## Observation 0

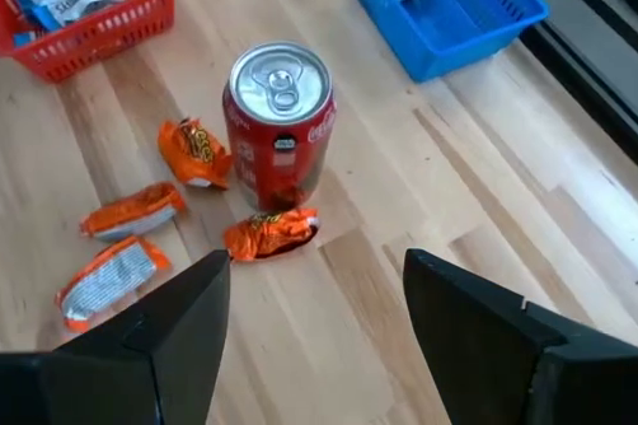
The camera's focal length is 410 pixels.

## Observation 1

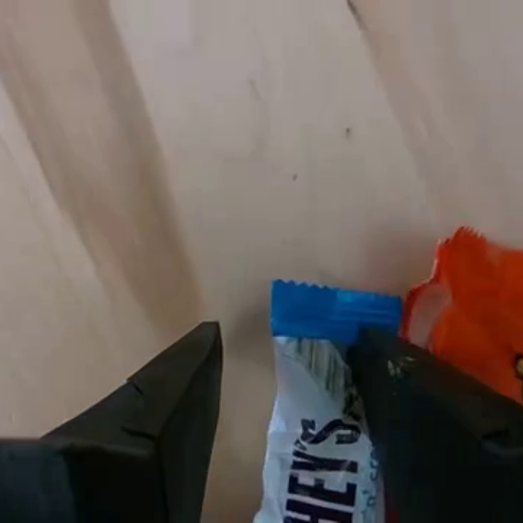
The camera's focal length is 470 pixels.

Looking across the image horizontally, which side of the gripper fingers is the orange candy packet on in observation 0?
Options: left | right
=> left
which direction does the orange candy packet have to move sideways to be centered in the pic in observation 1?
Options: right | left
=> left
